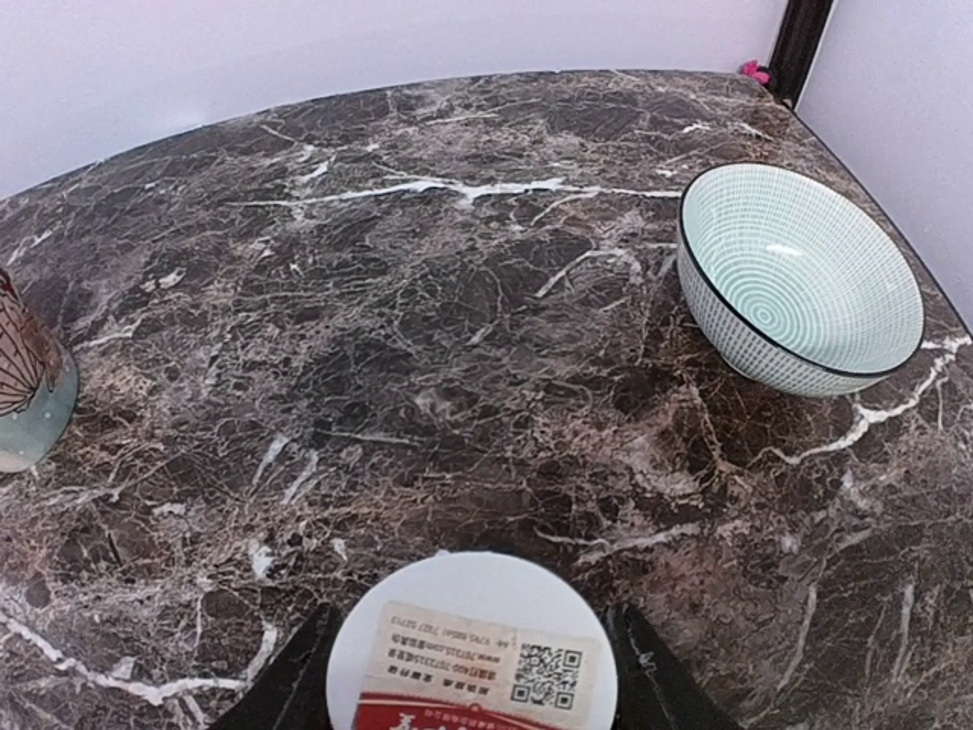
Prompt: For someone standing behind the camera and facing the same way, is the white bottle at pixel (475, 662) to their left or right of the cream mug at pixel (28, 388)?
Response: right

Prompt: Excluding the object nearer the left edge of the view, which one remains, the cream mug at pixel (28, 388) or the white bottle at pixel (475, 662)?
Response: the white bottle

Prompt: Would a depth camera at this viewpoint give the cream mug at pixel (28, 388) a lesser depth reading than the white bottle at pixel (475, 662)?
Response: no

Prompt: If the lens is focused on the white bottle at pixel (475, 662), should I tell the photographer to turn the focus farther or nearer to sharpen the cream mug at pixel (28, 388)?
Response: farther

